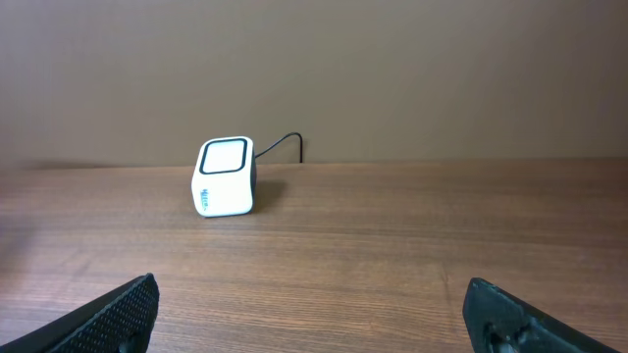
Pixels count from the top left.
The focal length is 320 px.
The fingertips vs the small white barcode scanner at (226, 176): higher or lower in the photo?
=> lower
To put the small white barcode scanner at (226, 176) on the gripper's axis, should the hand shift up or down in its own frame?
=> down
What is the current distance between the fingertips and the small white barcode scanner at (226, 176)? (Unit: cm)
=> 39.8
